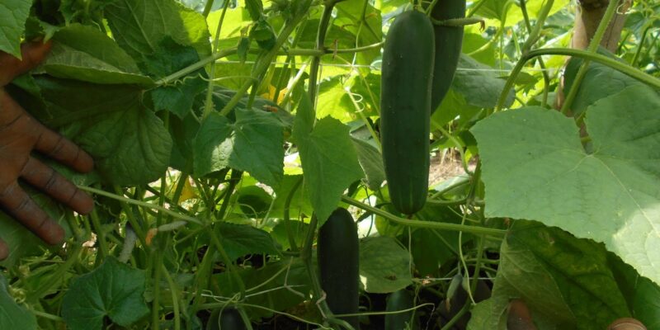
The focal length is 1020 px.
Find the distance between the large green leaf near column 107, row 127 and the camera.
97.7 centimetres

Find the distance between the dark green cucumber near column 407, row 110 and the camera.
98.2 centimetres

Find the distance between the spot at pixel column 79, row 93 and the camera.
94.3 centimetres

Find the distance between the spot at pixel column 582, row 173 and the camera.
88.9 centimetres

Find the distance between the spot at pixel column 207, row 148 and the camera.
93.1 centimetres

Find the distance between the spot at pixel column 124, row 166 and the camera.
98.5 centimetres

